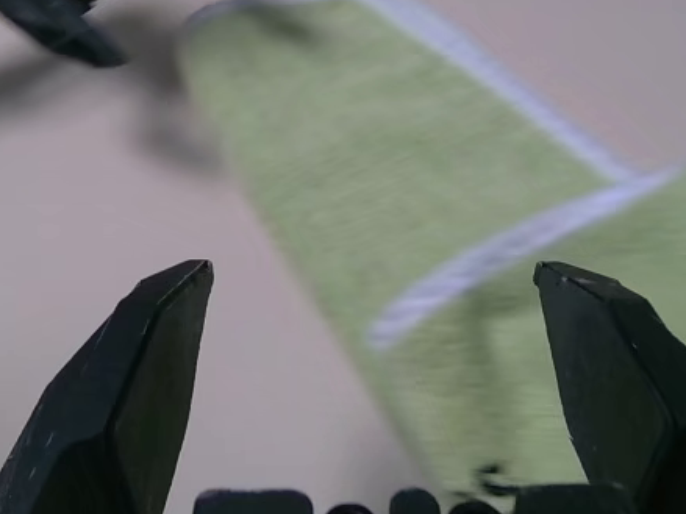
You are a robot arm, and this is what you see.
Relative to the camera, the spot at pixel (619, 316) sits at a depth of 9.6cm.
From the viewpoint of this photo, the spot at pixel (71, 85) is 33.6cm away.
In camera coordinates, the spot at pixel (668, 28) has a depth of 28.0cm.
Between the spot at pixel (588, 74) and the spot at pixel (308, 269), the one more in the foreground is the spot at pixel (308, 269).
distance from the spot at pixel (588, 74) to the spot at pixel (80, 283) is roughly 23.4cm
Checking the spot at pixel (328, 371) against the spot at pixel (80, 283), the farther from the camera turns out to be the spot at pixel (80, 283).
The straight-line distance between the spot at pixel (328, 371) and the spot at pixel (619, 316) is 12.2cm.
